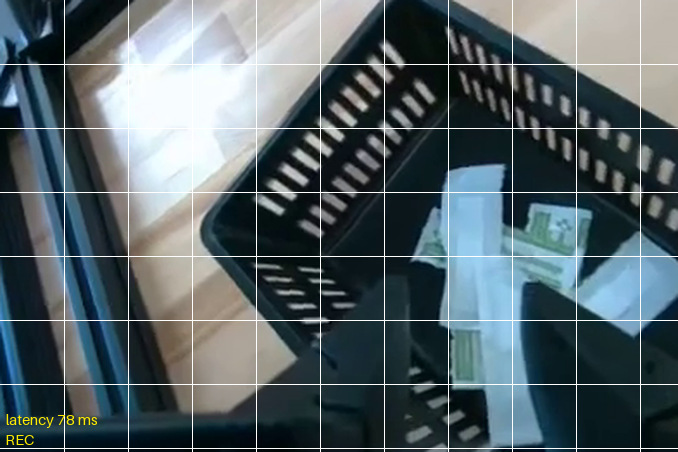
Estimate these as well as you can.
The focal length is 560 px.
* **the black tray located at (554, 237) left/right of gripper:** right
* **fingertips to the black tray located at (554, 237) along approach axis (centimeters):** 8.0
